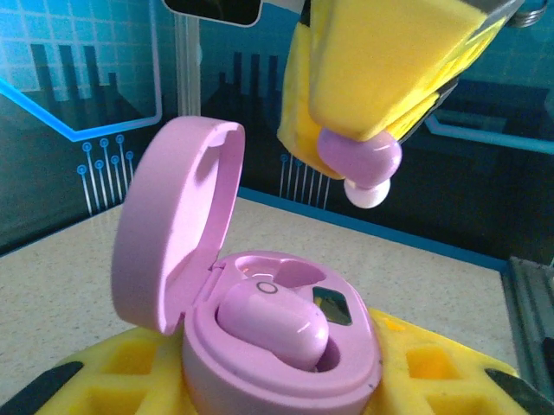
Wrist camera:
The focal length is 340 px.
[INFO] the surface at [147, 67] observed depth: 68.9 cm
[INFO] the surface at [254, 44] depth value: 68.9 cm
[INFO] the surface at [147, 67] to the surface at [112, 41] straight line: 8.8 cm
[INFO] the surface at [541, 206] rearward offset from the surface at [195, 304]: 49.5 cm
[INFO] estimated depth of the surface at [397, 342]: 6.7 cm
